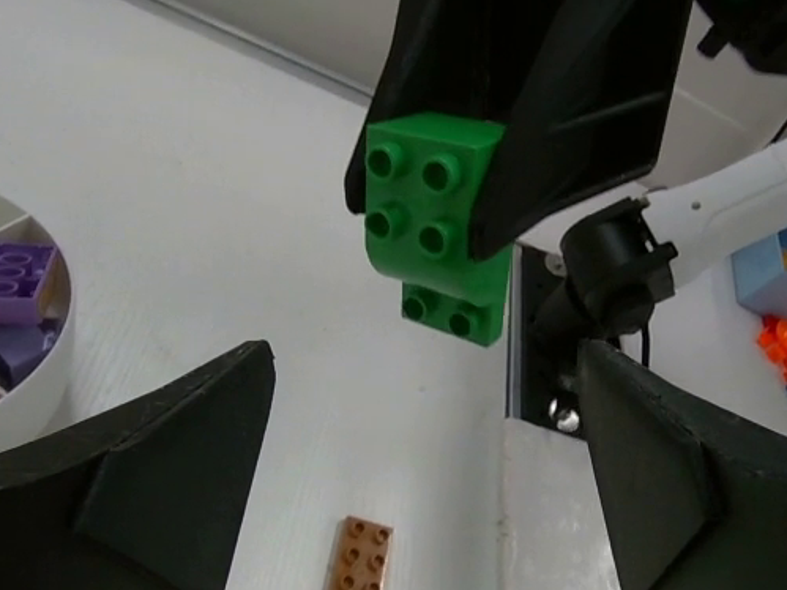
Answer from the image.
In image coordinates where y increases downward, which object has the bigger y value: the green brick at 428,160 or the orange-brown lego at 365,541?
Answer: the orange-brown lego
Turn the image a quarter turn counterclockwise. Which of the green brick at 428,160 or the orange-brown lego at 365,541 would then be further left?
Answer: the green brick
